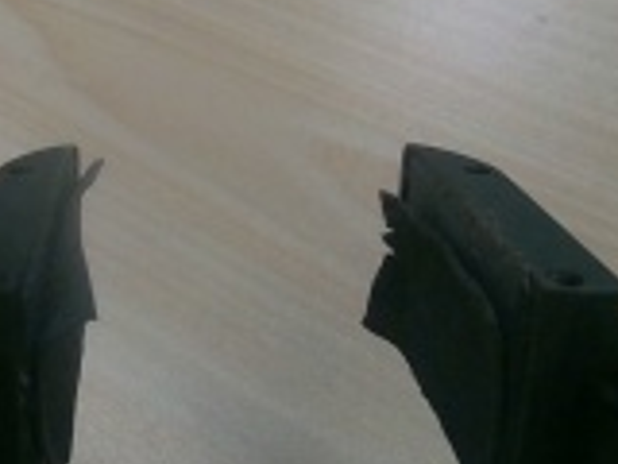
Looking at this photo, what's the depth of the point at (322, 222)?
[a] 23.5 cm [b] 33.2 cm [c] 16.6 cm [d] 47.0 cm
c
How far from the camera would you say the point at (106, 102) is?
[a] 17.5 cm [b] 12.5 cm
a
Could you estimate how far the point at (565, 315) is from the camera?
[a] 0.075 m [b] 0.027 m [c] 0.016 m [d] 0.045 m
a
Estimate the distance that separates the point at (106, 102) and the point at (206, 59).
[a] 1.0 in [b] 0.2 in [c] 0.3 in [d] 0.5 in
a
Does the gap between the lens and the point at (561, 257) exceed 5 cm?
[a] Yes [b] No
a
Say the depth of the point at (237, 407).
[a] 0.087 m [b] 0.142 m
b
